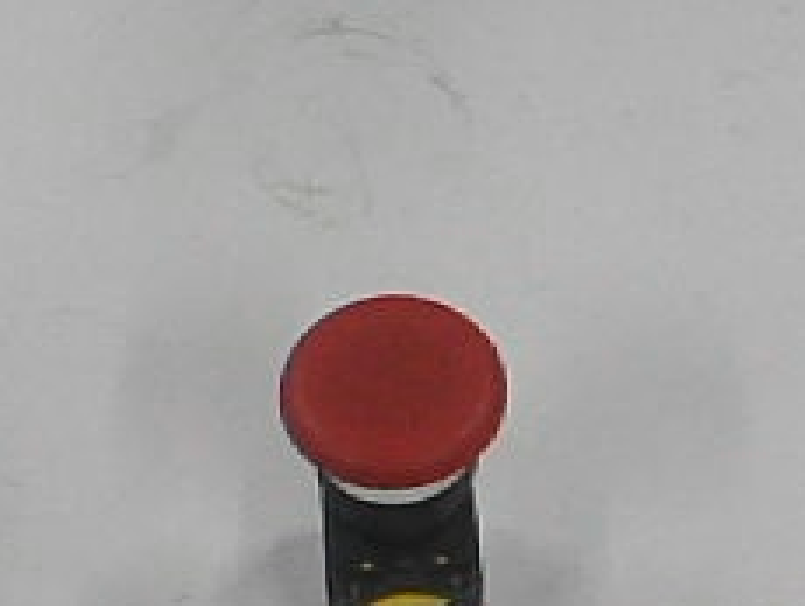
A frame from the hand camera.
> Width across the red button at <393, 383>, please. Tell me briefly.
Looks like 38 mm.
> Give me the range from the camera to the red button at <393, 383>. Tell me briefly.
Approximately 293 mm.
